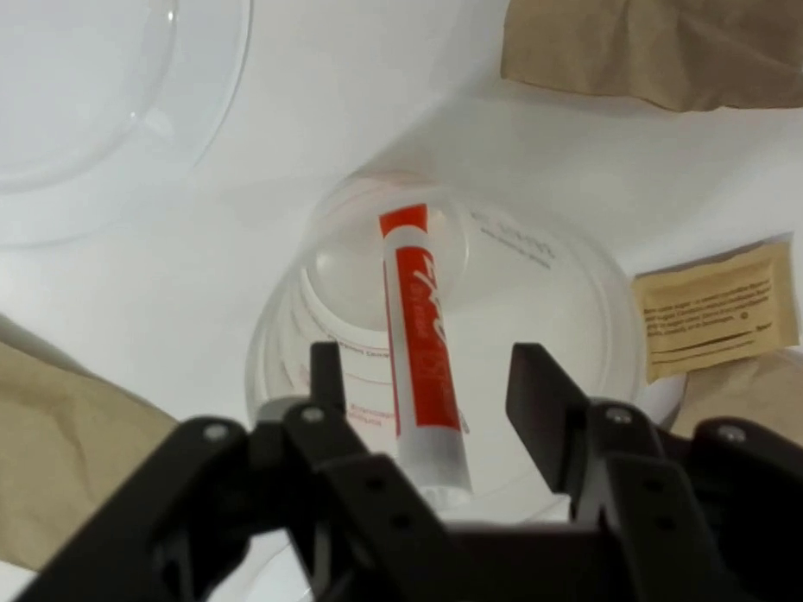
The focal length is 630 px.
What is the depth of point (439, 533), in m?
0.085
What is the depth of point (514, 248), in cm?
24.6
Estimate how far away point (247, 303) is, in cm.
25.1
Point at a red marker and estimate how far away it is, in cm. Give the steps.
Location: (418, 328)
Opposite edges: (390, 356), (446, 347)
Apparent size = sqrt((446 - 390)**2 + (356 - 347)**2) = 57 px
Real size ~ 1.7 cm
Depth = focal length * real size / apparent size = 630 * 1.7 / 57 = 18.8 cm
